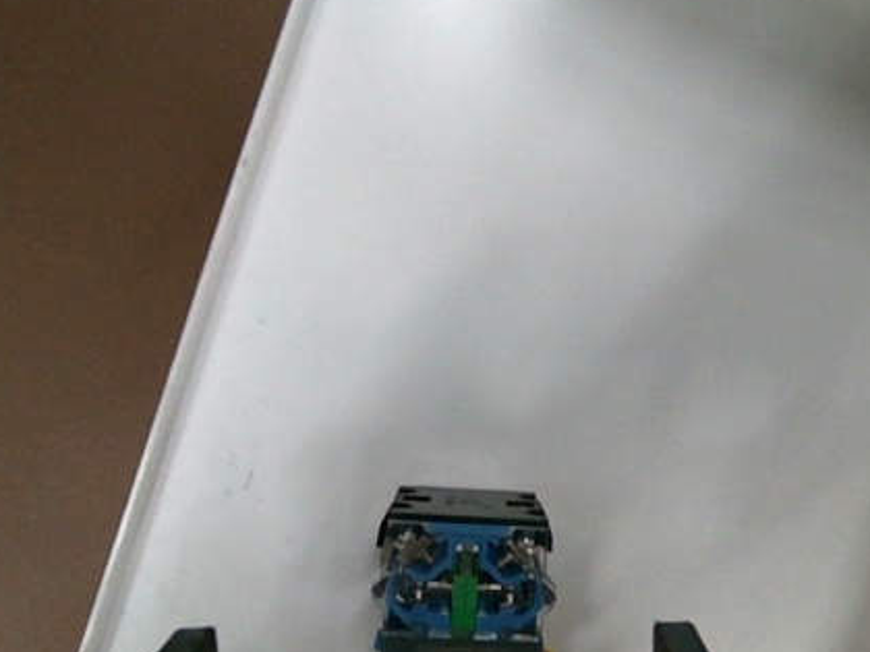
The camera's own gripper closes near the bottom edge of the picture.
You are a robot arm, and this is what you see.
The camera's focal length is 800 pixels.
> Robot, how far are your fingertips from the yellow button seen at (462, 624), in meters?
The gap is 0.052 m.
